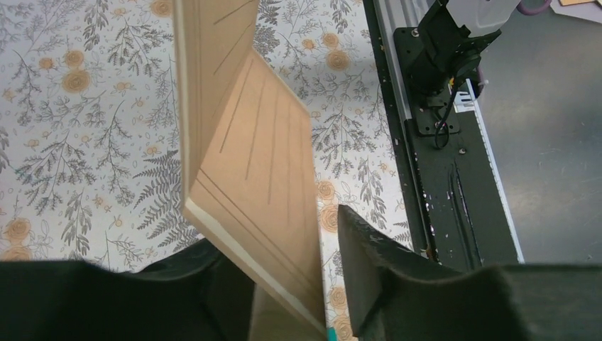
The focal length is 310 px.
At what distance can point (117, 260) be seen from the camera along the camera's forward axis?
0.393 metres

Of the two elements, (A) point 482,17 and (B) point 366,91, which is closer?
(A) point 482,17

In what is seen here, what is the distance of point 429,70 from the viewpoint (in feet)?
1.458

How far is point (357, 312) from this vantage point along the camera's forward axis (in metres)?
0.104

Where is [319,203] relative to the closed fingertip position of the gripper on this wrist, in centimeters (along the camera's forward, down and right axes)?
(28.7, 2.4, 2.7)

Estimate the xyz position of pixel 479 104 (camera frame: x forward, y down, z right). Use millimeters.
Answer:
(503, -116, 294)

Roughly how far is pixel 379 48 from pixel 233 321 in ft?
1.711

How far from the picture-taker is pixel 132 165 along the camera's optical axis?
42.8cm

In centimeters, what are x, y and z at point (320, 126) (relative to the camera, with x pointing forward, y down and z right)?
(46.9, -7.3, 2.8)

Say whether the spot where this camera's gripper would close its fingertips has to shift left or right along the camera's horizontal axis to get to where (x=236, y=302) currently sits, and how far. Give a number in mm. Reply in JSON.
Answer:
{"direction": "left", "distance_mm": 19}

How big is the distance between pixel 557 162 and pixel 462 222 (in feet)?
0.658

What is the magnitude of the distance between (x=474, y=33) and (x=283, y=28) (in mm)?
298

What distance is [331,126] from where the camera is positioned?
47.1 cm

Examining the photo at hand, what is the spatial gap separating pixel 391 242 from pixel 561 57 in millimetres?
670

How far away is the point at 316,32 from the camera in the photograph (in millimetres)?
517

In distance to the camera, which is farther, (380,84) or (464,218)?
(380,84)

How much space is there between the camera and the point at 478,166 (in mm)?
469

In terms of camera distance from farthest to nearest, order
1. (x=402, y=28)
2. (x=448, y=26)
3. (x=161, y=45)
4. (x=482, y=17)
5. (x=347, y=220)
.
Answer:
(x=402, y=28) → (x=161, y=45) → (x=448, y=26) → (x=482, y=17) → (x=347, y=220)

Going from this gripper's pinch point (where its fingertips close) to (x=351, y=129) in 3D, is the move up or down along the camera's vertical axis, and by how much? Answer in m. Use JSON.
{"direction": "up", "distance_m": 0.087}

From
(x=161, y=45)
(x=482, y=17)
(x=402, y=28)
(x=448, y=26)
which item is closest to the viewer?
(x=482, y=17)

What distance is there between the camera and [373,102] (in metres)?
0.490

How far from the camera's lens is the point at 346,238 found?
132 mm

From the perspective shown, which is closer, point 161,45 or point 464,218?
point 464,218

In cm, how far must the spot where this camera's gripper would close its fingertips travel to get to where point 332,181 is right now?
30.2

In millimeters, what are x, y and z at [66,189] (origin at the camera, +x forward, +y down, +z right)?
(411, 21, -322)

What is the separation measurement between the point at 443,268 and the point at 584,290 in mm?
46

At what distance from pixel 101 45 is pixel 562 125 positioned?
2.499ft
